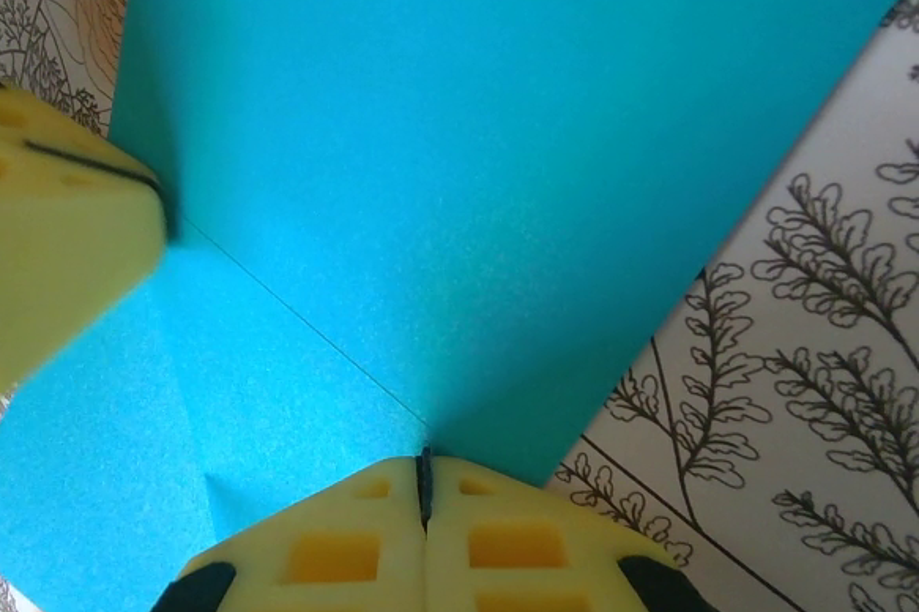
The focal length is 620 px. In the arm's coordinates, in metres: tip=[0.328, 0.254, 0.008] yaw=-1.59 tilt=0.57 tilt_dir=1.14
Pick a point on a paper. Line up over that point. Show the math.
Paper: at (462, 112)
Spot straight below the gripper: (427, 487)
Gap right in the image ≈ 0.007 m
Gap up in the image ≈ 0.055 m
Image right, in the arm's axes = (cos(yaw), sin(yaw)) = (cos(-1.59), sin(-1.59)) = (-0.019, -1.000)
Image up, in the arm's axes = (-sin(yaw), cos(yaw)) = (1.000, -0.019)
Move = gap right × image right + gap up × image up = 0.007 × (-0.019, -1.000) + 0.055 × (1.000, -0.019) = (0.055, -0.008) m
Goal = tip + move = (0.328, 0.254) + (0.055, -0.008) = (0.383, 0.246) m
Distance to move = √(0.055² + (-0.008)²) = 0.056 m
Lined up before moving (within 0.02 m)? 0.056 ≥ 0.02, so no
